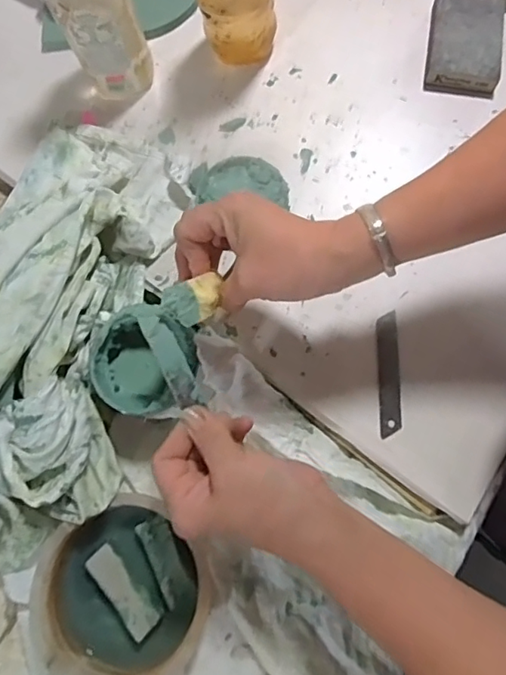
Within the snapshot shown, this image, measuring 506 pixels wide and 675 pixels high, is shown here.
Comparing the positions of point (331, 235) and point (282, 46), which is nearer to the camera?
point (331, 235)

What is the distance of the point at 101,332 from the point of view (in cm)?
43.4

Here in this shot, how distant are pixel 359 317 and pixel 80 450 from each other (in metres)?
0.241

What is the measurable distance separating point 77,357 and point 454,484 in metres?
0.311

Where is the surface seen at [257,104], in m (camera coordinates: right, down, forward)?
(0.004, -0.233, 0.502)

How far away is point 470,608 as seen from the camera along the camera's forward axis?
0.359 m

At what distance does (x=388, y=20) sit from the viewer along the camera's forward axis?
505mm

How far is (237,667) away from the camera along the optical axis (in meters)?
0.463

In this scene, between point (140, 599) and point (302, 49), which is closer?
point (140, 599)

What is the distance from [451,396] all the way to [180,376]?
0.733 feet

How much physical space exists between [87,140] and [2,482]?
0.974ft

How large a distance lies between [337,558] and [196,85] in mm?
427

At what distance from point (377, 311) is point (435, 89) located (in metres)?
0.234

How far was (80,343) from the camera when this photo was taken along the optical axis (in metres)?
0.436

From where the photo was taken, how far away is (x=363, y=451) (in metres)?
0.453

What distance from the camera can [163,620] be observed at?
460mm

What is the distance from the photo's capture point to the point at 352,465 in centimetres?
45.7

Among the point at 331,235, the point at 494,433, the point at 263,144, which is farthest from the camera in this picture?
the point at 263,144

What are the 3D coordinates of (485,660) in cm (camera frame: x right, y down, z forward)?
(13.3, 17.6, 34.1)

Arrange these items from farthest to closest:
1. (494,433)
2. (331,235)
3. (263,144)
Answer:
(263,144) → (494,433) → (331,235)

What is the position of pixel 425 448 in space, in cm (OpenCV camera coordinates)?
(13.8, 8.3, 44.6)

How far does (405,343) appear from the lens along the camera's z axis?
1.513 ft
